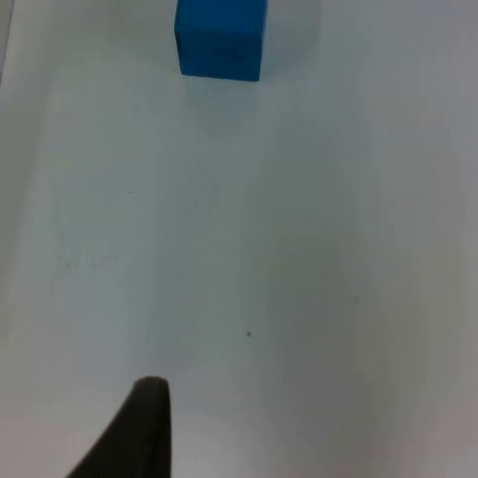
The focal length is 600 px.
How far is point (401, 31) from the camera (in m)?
0.379
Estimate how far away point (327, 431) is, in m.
0.324
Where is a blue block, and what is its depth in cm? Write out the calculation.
Location: (218, 32)
Endpoints: (176, 40), (262, 40)
Size in pixels = 262 - 176 = 86 px
True size ~ 4.8 cm
Depth = focal length * true size / size in pixels = 600 * 4.8 / 86 = 33.5 cm
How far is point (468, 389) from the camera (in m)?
0.325
